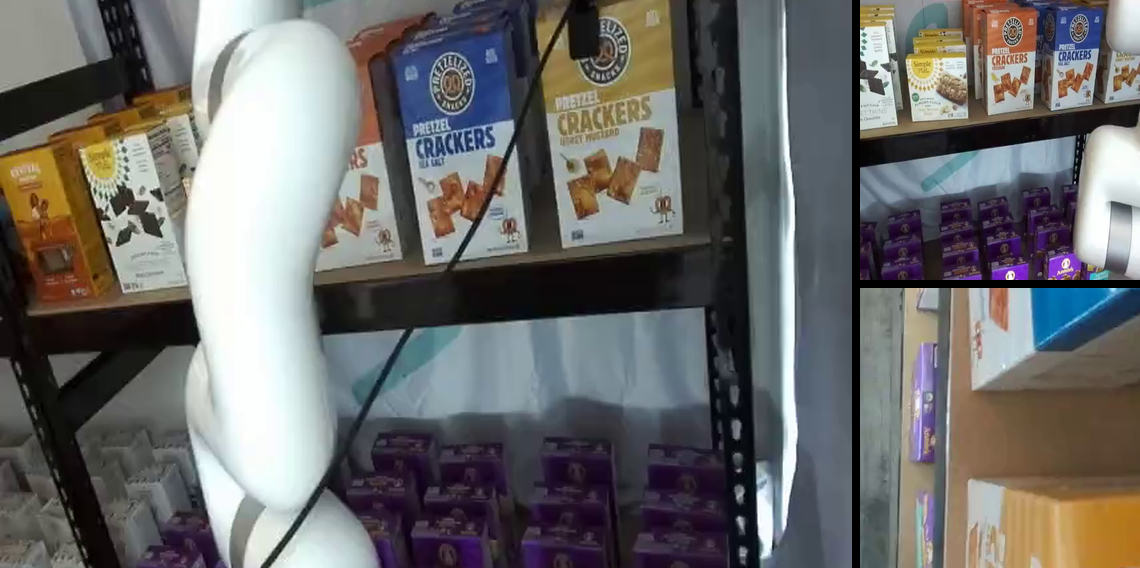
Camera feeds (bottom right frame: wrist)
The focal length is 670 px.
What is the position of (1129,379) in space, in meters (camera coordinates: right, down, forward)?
(0.058, -0.022, 0.299)

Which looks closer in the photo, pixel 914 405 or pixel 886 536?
pixel 914 405

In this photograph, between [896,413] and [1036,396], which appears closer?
[1036,396]

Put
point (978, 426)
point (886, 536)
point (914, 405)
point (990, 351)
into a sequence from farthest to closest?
point (886, 536) → point (914, 405) → point (978, 426) → point (990, 351)

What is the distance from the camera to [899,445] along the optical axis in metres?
1.035

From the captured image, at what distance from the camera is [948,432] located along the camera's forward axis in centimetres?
33.6

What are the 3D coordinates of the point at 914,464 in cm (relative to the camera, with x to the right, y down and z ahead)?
(-12.2, 5.1, 97.5)

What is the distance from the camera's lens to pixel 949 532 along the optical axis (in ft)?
1.078

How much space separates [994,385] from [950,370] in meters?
0.040

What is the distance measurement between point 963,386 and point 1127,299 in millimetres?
204

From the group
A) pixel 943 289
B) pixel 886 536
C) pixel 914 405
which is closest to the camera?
pixel 943 289

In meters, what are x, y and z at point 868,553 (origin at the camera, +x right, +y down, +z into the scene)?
(-0.195, 0.186, 1.023)

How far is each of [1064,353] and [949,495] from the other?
14.0cm

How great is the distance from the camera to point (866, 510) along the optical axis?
3.364 ft

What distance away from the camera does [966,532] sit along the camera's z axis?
329mm

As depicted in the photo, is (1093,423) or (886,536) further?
(886,536)

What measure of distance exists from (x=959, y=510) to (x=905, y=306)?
70.6 centimetres

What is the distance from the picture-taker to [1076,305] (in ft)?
0.529

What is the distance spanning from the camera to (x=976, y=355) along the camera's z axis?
12.47 inches

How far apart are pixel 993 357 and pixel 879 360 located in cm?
79.2

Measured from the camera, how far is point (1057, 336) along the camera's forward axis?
0.181 meters

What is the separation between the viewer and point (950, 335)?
342mm

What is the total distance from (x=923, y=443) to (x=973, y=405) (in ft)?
1.475
